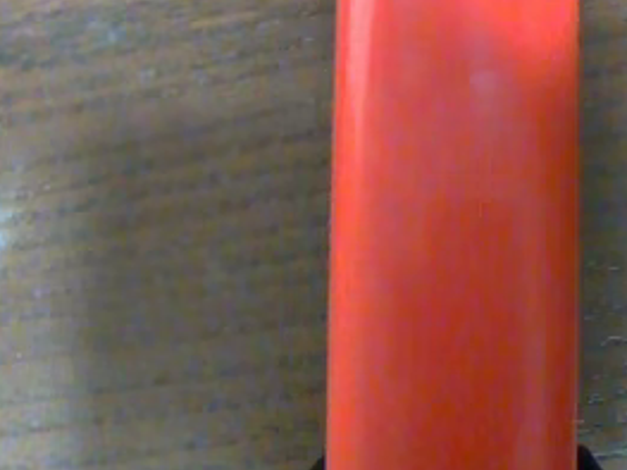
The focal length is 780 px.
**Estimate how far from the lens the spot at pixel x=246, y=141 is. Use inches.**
3.9 inches

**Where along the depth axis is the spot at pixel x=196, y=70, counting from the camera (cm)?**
10.0 centimetres

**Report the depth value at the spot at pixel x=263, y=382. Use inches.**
4.0 inches

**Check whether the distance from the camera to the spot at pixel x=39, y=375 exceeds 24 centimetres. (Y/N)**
N

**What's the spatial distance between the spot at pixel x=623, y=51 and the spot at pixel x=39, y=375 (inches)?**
3.3 inches

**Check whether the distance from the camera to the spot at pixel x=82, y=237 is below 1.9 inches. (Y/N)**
N

